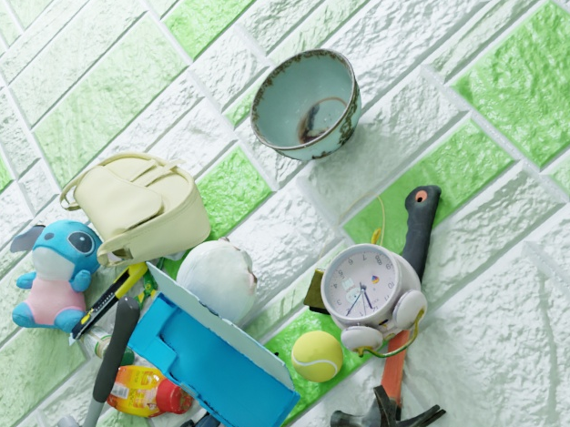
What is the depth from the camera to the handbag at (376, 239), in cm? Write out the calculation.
Edge pixels: (385, 208), (308, 308)
Actual size parallel to the image plane ≈ 16.8 cm
Size in the image = sqrt((385 - 308)^2 + (308 - 208)^2) = 126 px
Focal length ≈ 840 px
Depth = focal length * actual size / size in the image = 840 * 16.8 / 126 = 112.0 cm
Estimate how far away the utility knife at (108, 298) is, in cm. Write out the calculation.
Edge pixels: (69, 338), (145, 262)
Actual size parallel to the image plane ≈ 16.5 cm
Size in the image = sqrt((145 - 69)^2 + (338 - 262)^2) = 107 px
Depth = focal length * actual size / size in the image = 840 * 16.5 / 107 = 129.5 cm
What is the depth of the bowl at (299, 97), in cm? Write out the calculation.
Edge pixels: (306, 50), (305, 160)
Actual size parallel to the image plane ≈ 15.5 cm
Size in the image = sqrt((306 - 305)^2 + (160 - 50)^2) = 110 px
Depth = focal length * actual size / size in the image = 840 * 15.5 / 110 = 118.4 cm
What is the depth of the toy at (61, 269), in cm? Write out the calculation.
Edge pixels: (65, 219), (65, 332)
Actual size parallel to the image plane ≈ 18.2 cm
Size in the image = 332 - 219 = 113 px
Depth = focal length * actual size / size in the image = 840 * 18.2 / 113 = 135.3 cm
